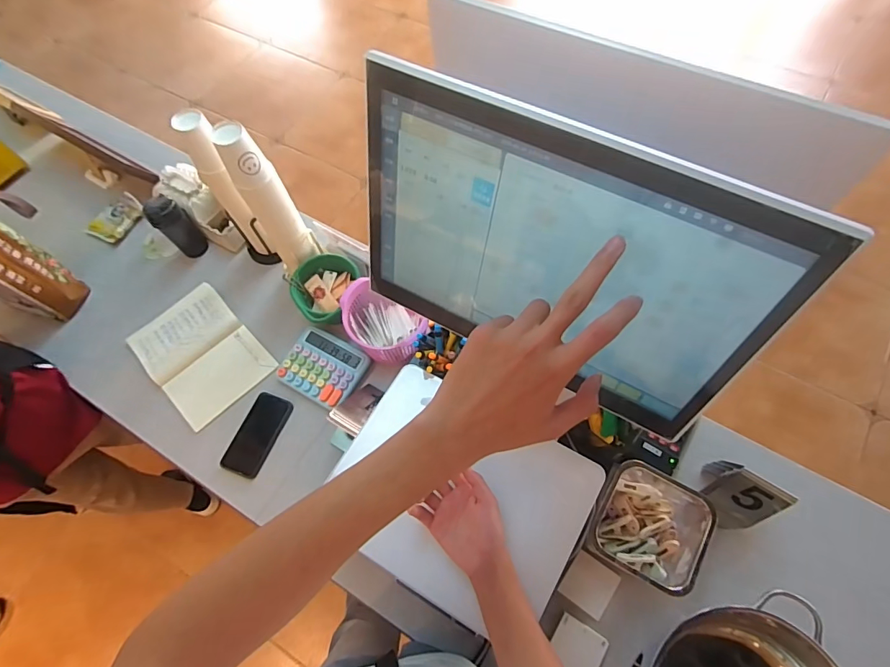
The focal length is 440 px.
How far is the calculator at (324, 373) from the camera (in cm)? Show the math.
Edges: (291, 348), (356, 388)
Physical size across the view ≈ 15.8 cm
Size in pixels = sqrt((356 - 291)^2 + (388 - 348)^2) = 76 px
Depth = focal length * physical size / size in pixels = 440 * 15.8 / 76 = 91.5 cm
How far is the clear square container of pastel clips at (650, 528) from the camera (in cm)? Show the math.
Edges: (598, 498), (706, 551)
Physical size across the view ≈ 19.4 cm
Size in pixels = sqrt((706 - 598)^2 + (551 - 498)^2) = 120 px
Depth = focal length * physical size / size in pixels = 440 * 19.4 / 120 = 71.1 cm
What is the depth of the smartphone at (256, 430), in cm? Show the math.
Edges: (278, 396), (235, 473)
Physical size across the view ≈ 17.5 cm
Size in pixels = sqrt((278 - 235)^2 + (473 - 396)^2) = 88 px
Depth = focal length * physical size / size in pixels = 440 * 17.5 / 88 = 87.5 cm
